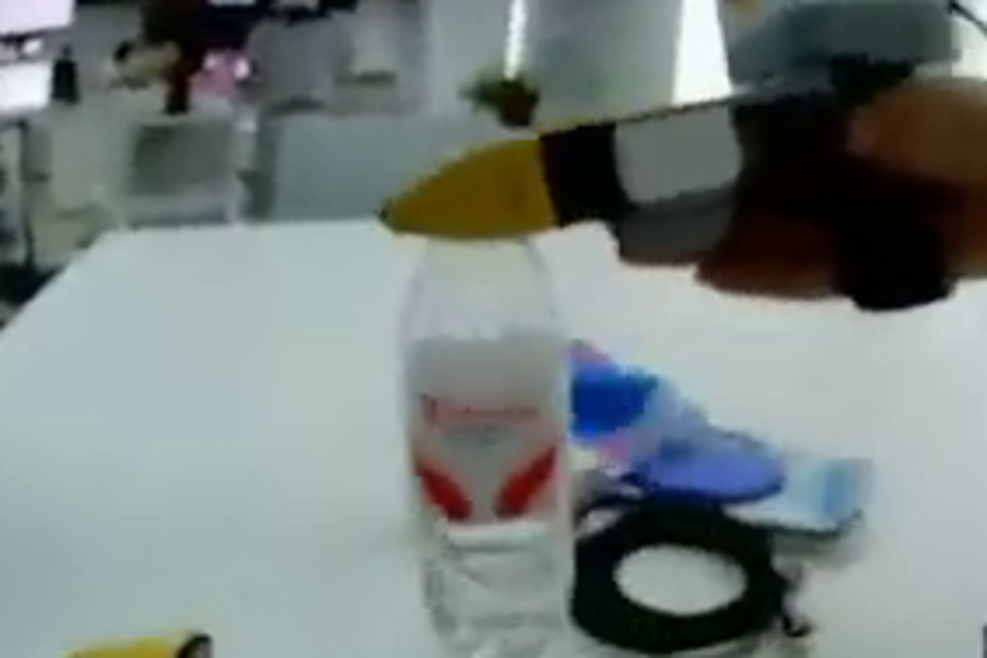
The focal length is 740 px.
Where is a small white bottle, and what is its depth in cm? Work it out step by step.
Location: (484, 344)
Edges: (406, 453), (570, 447)
Span in the image = √((570 - 406)² + (453 - 447)²) = 164 px
Physical span ≈ 4.9 cm
Depth = focal length × physical span / span in the image = 740 × 4.9 / 164 = 22.1 cm
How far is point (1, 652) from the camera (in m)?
0.230
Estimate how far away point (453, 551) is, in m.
0.222
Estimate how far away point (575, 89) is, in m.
5.608
